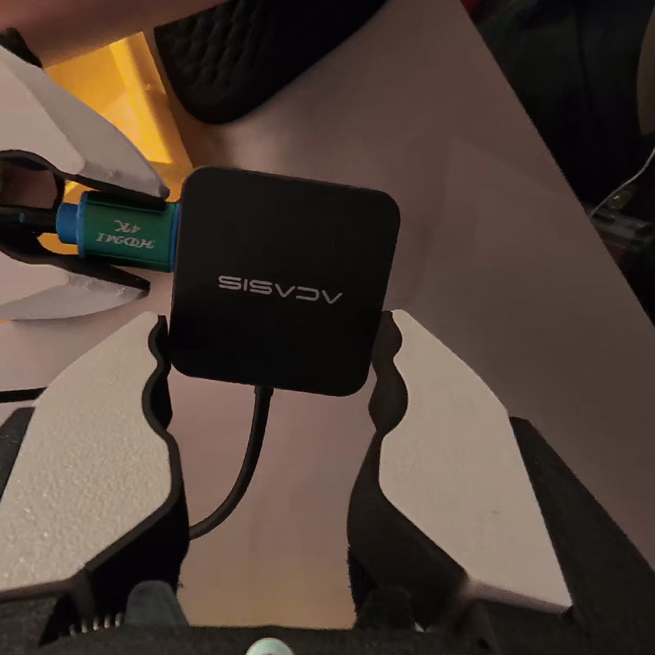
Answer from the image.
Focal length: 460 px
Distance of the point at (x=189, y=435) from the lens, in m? 0.366 m
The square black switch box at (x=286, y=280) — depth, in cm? 12.6 cm
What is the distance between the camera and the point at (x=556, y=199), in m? 0.275 m
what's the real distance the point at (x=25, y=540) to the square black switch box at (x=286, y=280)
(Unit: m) 0.085 m
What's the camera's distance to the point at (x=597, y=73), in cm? 38.6 cm
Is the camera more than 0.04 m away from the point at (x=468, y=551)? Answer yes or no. yes
